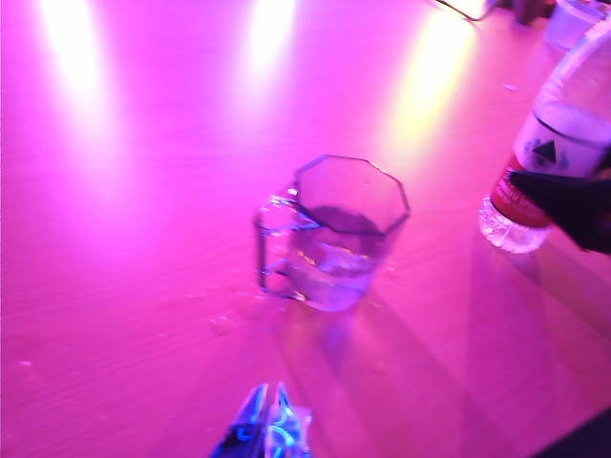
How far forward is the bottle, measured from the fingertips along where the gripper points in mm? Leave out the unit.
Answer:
286
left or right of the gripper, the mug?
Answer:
right
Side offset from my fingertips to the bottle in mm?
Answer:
212 to the right
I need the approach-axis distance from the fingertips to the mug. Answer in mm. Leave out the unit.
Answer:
241
